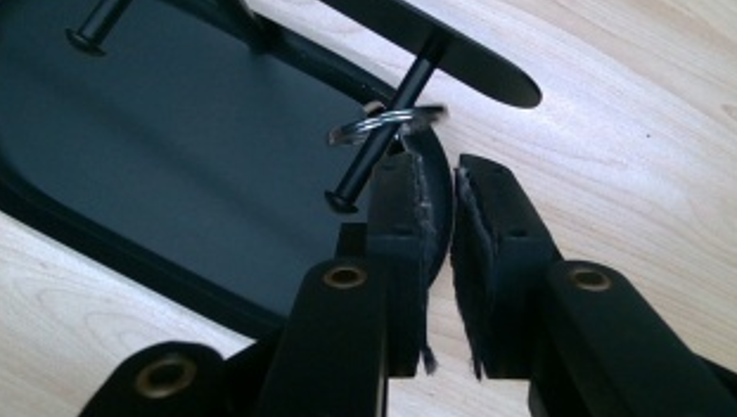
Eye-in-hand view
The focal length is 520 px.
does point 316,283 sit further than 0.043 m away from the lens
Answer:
Yes.
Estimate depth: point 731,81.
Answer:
Looks like 30 cm.
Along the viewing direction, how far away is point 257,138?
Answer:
It's about 30 cm away.
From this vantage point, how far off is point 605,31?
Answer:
The camera is 30 cm from point 605,31.
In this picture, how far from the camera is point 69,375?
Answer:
About 30 cm.
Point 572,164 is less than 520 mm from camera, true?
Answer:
Yes.
